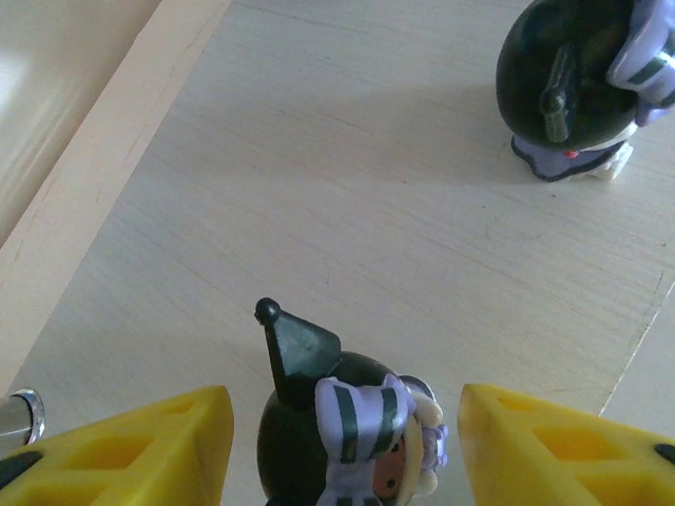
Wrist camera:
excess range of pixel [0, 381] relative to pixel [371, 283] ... 16.1 cm
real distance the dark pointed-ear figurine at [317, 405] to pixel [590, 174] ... 9.4 cm
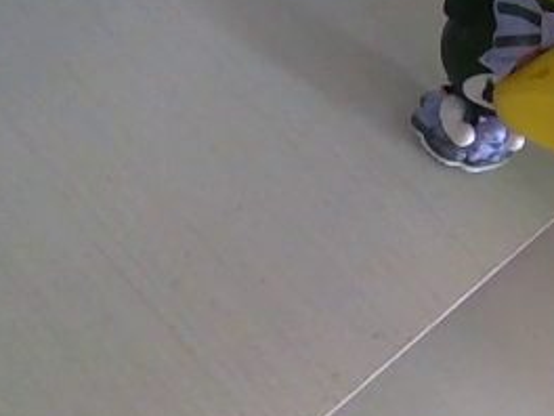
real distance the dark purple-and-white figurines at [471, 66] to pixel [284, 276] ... 7.5 cm
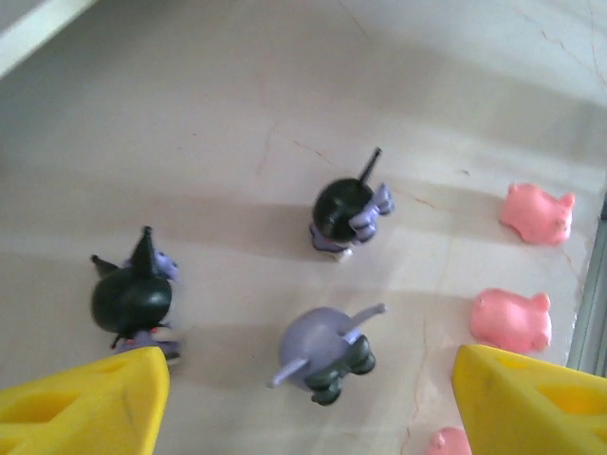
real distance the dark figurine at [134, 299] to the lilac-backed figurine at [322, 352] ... 8.4 cm
